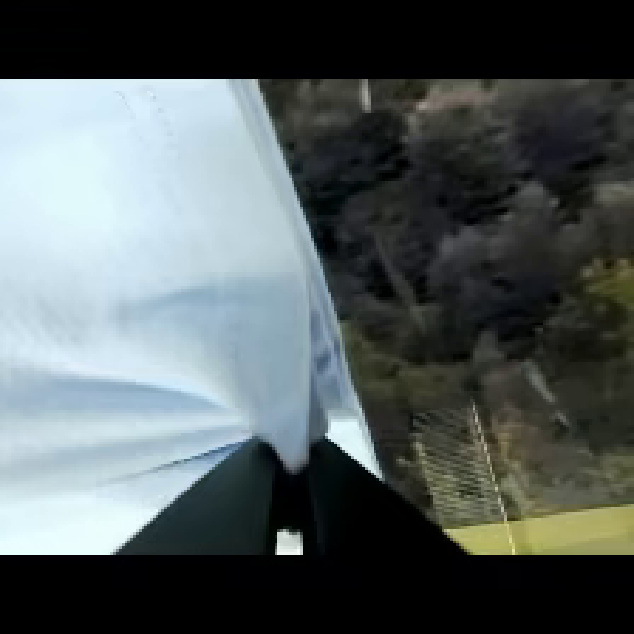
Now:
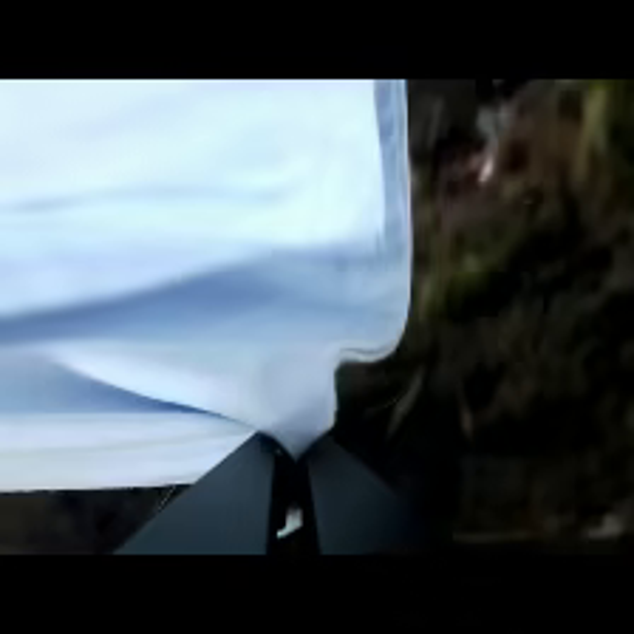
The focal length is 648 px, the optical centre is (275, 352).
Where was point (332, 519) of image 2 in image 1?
on the gripper
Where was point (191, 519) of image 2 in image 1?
on the gripper
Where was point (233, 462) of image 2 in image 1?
on the gripper
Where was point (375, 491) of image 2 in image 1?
on the gripper
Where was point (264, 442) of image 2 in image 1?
on the gripper
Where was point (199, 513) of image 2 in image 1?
on the gripper
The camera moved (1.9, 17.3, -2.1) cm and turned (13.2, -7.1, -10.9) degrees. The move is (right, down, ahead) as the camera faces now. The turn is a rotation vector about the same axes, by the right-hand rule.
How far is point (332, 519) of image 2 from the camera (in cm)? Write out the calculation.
Same point in image 1: it moves with the camera, so can't triangulate
Estimated depth ≈ 13.7 cm
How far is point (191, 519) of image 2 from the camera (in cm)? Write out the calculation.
Same point in image 1: it moves with the camera, so can't triangulate
Estimated depth ≈ 13.2 cm
